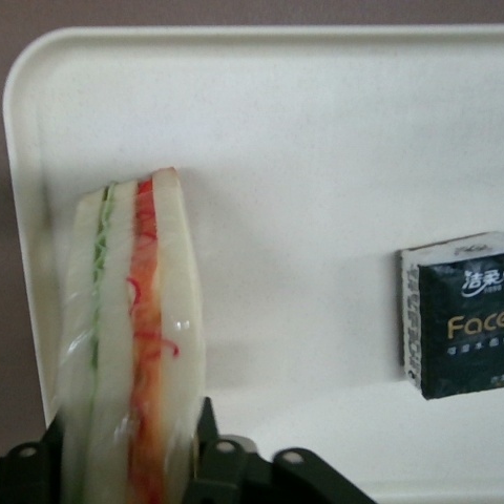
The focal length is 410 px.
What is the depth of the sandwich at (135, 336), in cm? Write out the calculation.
Actual size ~ 4.4 cm
Opposite edges: (62, 336), (203, 336)
Size in the image = 203 - 62 = 141 px
Distance from the camera = focal length * actual size / size in the image = 410 * 4.4 / 141 = 12.8 cm
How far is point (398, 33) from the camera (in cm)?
18.0
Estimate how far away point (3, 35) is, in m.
0.18
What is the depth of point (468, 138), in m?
0.19
